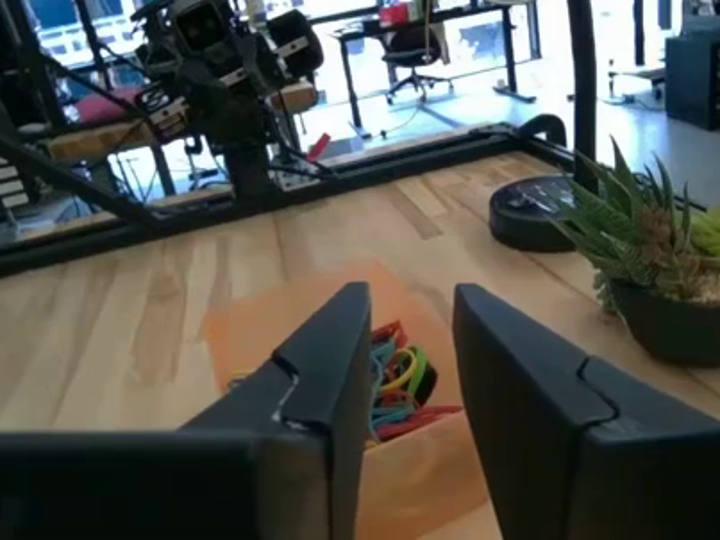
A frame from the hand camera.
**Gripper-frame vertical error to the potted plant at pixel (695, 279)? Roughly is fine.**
Down by 10 cm.

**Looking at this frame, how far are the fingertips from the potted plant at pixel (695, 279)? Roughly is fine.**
28 cm.

